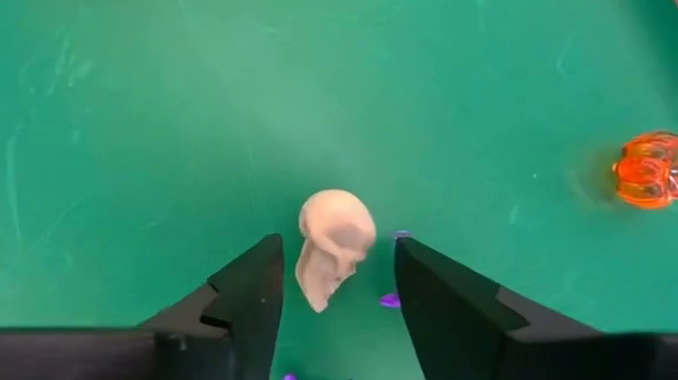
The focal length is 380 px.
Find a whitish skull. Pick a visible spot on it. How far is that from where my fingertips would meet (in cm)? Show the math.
Where the fingertips would meet: at (341, 252), depth ≈ 10.9 cm
Whitish skull: at (333, 256), depth ≈ 11.3 cm
Forward = object depth − fingertip depth = 11.3 − 10.9 = 0.4 cm
Right of the fingertips ≈ -0.2 cm
Down from the fingertips ≈ 0.2 cm
Straight-line distance = √(forward² + right² + down²) = √(0.4² + (-0.2)² + 0.2²) = 0.5 cm
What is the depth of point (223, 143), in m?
0.122
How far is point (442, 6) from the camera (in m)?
0.128
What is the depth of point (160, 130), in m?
0.122
